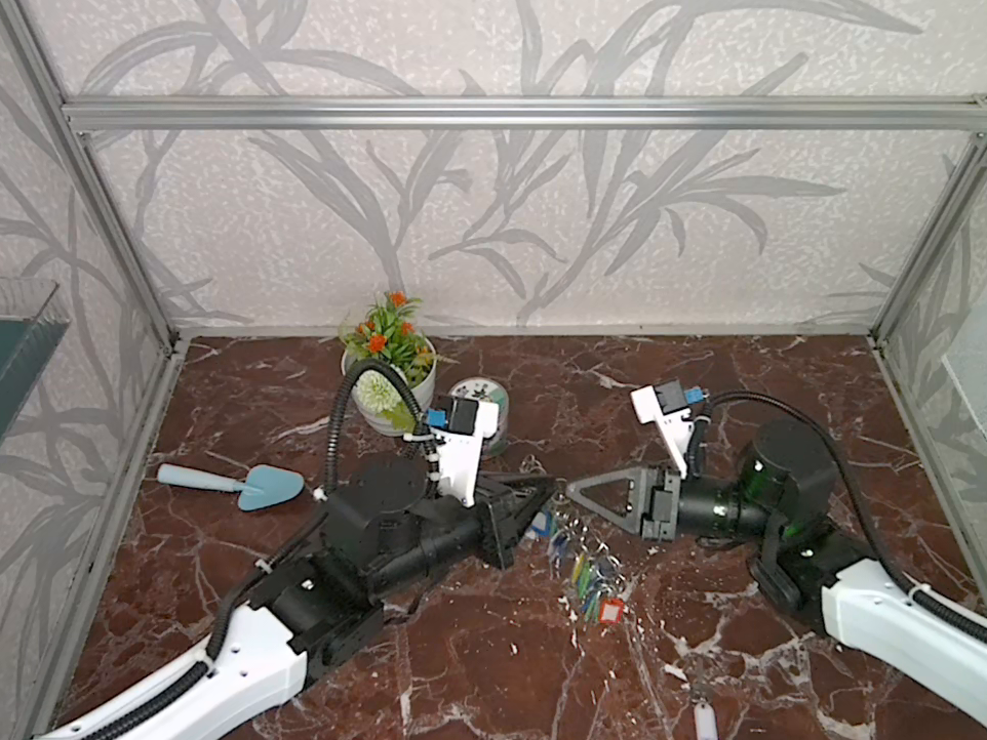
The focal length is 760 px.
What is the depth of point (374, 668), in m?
0.89
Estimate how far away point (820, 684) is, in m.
0.88
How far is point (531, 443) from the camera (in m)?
1.10
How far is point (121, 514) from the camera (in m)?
1.05
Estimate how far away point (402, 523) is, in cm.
56.2
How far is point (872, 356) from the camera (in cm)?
123.3
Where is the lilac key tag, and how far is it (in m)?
(706, 724), 0.849 m
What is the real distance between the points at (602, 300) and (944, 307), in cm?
51.5
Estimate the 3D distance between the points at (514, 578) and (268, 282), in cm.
62.4
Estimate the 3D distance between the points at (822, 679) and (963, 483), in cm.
42.3
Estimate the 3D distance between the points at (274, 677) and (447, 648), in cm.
40.6
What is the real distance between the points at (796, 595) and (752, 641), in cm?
31.8
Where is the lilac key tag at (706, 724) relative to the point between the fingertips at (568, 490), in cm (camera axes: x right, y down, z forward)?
16.7, 27.8, 12.5
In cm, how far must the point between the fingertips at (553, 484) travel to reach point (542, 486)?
1.8
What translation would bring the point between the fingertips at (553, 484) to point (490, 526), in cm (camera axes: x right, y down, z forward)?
-5.9, 2.5, -8.6
